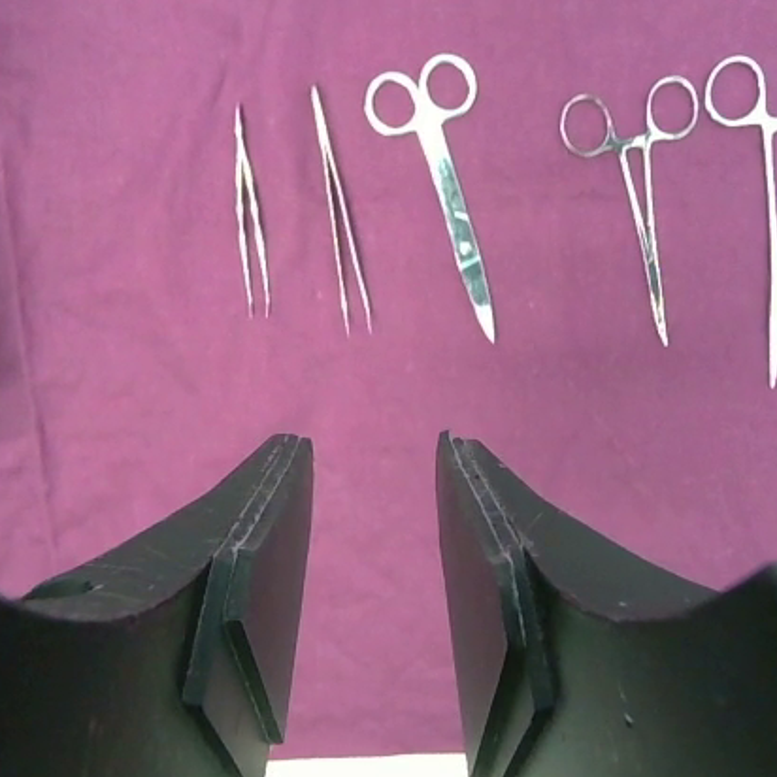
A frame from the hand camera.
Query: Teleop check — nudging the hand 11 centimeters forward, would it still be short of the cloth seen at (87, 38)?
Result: Yes
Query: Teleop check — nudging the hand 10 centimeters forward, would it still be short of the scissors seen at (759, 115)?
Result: Yes
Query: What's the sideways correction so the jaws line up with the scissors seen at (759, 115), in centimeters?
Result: 18.1 centimeters to the right
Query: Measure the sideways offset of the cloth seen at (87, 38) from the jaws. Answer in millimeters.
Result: 135 millimeters to the left
